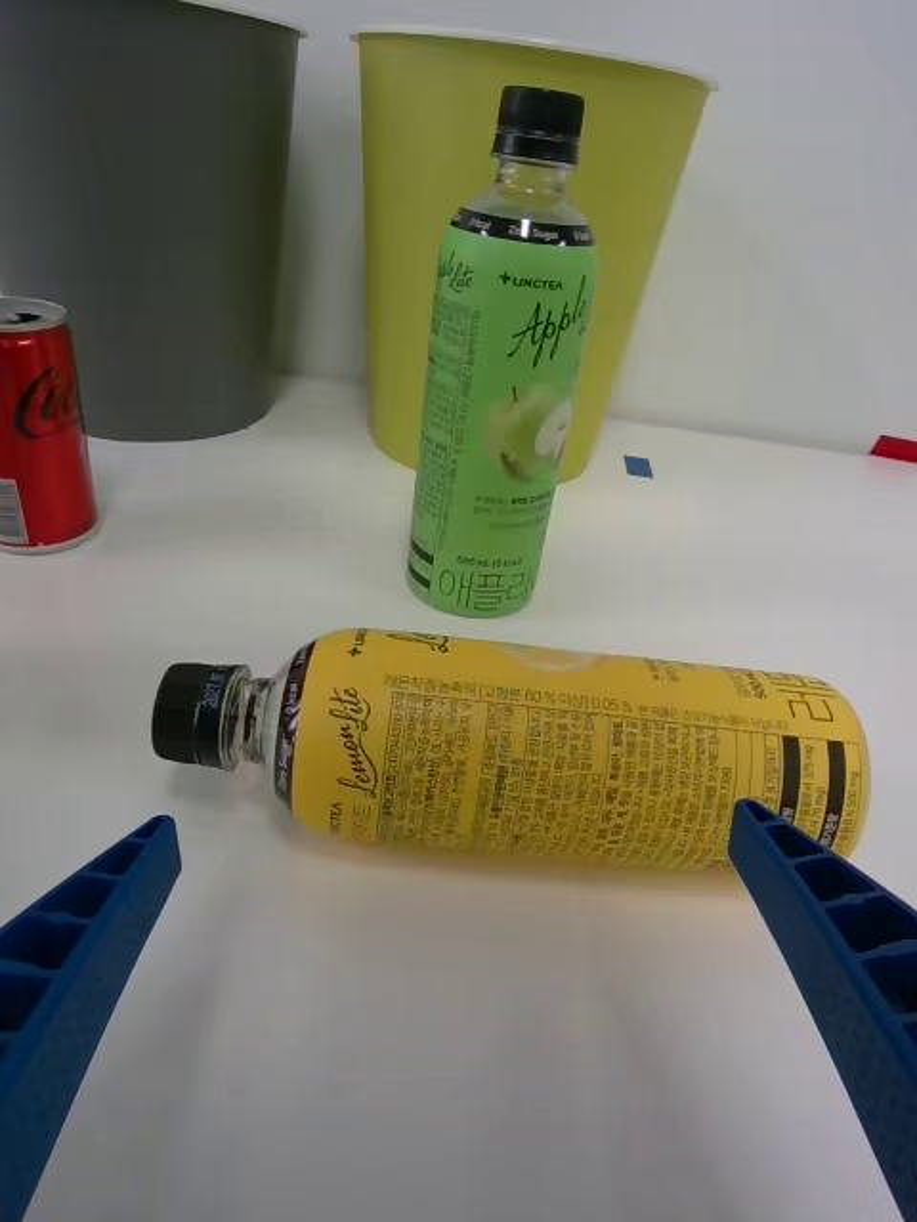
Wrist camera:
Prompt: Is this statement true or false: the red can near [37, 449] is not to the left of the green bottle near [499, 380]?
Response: False

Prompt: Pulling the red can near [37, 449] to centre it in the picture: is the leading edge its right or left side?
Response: Right

